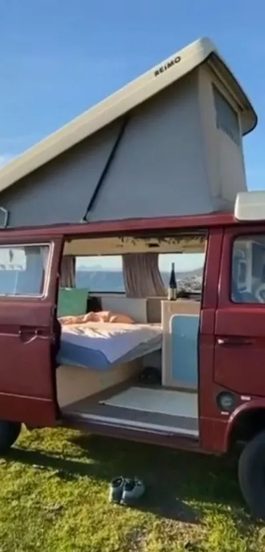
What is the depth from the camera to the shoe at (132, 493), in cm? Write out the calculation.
Edge pixels: (130, 478), (130, 505)
True size across the line of sight ≈ 18.0 cm
Apparent size = 505 - 478 = 27 px
Focal length ≈ 520 px
Depth = focal length × true size / apparent size = 520 × 18.0 / 27 = 346.7 cm
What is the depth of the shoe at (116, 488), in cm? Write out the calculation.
Edge pixels: (118, 476), (113, 503)
True size across the line of sight ≈ 18.8 cm
Apparent size = √((118 - 113)² + (503 - 476)²) = 27 px
Depth = focal length × true size / apparent size = 520 × 18.8 / 27 = 362.1 cm
